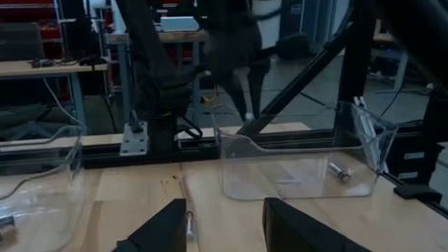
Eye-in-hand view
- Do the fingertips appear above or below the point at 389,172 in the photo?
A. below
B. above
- A
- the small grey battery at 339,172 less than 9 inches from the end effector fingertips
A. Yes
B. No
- B
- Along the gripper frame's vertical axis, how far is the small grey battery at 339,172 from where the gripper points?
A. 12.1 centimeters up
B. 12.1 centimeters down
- B
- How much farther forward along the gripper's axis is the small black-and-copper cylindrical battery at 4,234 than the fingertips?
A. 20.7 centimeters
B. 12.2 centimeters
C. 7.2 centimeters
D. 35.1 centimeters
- A
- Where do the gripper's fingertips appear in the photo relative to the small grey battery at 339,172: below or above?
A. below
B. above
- A
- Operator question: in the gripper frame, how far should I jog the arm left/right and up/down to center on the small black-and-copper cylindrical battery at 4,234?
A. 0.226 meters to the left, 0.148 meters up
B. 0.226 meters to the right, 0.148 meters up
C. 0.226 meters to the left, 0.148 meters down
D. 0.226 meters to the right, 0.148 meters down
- C
